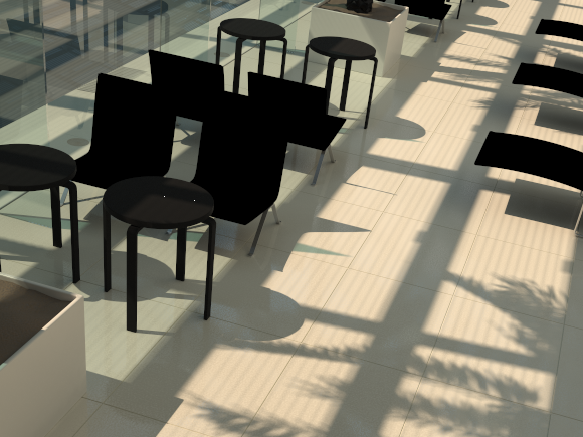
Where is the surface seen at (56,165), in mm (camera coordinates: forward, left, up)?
(5866, 1524, 332)

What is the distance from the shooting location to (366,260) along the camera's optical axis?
6.81 m

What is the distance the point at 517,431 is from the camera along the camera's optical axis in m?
5.07

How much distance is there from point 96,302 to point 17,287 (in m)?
1.11

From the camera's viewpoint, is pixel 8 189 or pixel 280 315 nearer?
pixel 8 189

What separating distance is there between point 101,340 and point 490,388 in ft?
8.12

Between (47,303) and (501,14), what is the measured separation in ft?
39.5

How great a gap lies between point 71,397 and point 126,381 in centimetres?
39

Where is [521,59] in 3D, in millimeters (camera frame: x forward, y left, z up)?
(12693, -3211, 2179)

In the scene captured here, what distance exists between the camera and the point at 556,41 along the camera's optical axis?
13886 mm

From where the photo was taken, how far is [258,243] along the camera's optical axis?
22.5 ft

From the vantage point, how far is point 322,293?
20.6ft

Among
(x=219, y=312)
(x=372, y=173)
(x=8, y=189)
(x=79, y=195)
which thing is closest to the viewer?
(x=8, y=189)

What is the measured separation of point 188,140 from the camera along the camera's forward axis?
8.61 m

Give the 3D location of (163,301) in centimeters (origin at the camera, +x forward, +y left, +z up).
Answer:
(595, 87, -57)

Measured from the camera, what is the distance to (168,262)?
21.1 feet

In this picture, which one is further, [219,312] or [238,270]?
[238,270]

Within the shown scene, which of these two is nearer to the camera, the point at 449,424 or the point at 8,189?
the point at 449,424

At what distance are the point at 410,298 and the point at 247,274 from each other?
120 centimetres

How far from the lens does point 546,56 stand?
1301 centimetres

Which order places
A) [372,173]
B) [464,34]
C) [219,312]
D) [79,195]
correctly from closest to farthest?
[219,312] < [79,195] < [372,173] < [464,34]

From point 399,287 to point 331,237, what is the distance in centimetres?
86

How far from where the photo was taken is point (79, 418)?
15.6ft
